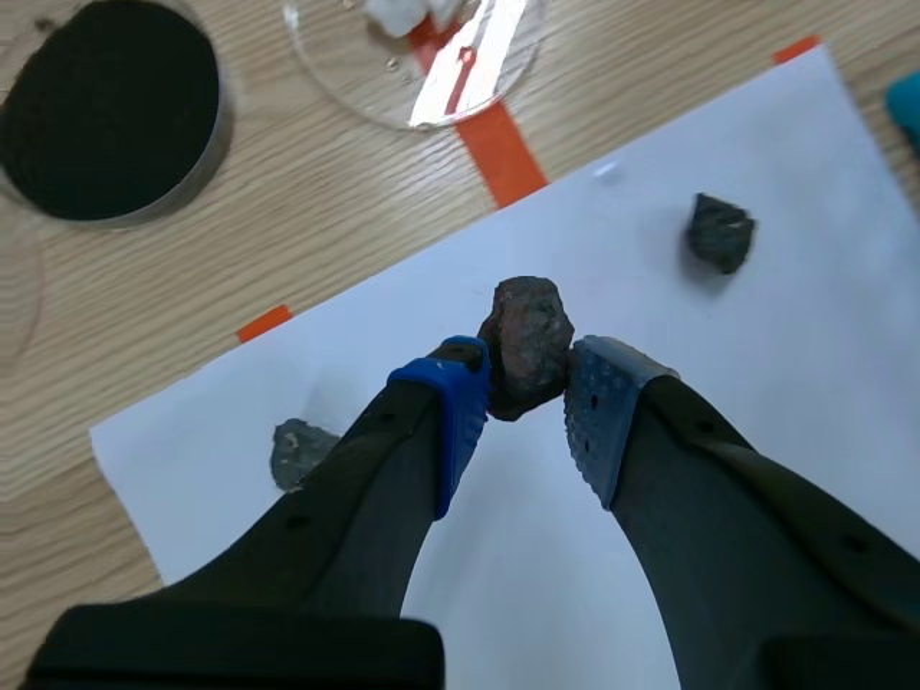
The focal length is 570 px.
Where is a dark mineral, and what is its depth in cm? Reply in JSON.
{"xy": [718, 232], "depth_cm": 18.5}
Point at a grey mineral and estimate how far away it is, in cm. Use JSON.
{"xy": [295, 453], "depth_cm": 17.4}
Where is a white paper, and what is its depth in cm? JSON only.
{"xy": [805, 433], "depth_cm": 20.1}
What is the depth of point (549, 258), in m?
0.201
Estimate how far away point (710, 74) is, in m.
0.206
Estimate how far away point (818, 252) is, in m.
0.204
